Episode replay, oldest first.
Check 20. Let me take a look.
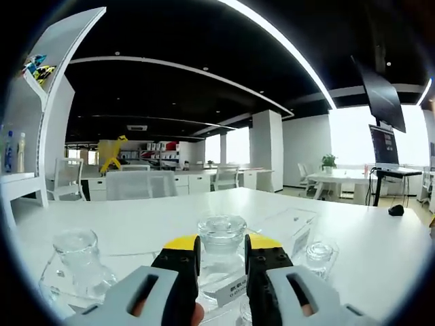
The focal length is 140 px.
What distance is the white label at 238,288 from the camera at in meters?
Approx. 0.08 m
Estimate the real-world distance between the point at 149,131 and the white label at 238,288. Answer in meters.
Approx. 6.11 m
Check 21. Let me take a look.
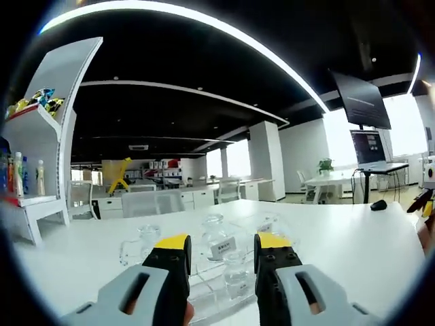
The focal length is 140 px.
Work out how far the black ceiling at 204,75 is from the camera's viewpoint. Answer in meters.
Approx. 2.34 m
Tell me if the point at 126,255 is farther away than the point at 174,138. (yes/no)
No
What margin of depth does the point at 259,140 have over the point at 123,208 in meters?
Approx. 3.78 m
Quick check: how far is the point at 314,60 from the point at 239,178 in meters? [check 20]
Approx. 2.94 m
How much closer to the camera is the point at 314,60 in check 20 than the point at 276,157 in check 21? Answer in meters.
2.58 m
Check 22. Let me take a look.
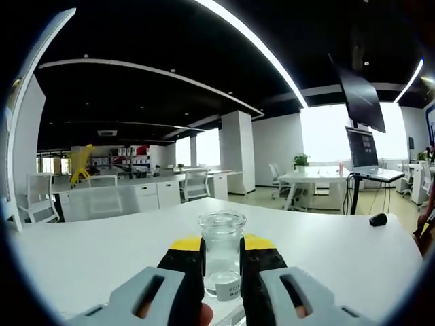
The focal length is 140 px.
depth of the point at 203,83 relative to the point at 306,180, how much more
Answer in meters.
Approx. 1.02 m
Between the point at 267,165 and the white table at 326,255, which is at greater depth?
The point at 267,165
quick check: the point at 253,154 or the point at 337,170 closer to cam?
The point at 337,170
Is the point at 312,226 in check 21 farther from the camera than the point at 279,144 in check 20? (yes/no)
No
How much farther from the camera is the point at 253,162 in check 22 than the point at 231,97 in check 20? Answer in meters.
0.96 m
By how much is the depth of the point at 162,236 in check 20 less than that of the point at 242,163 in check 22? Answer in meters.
3.82 m
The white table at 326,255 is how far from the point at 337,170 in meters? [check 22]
Approx. 2.69 m
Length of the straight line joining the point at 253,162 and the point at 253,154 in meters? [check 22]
Approx. 0.29 m
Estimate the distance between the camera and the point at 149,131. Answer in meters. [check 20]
Approx. 5.23 m
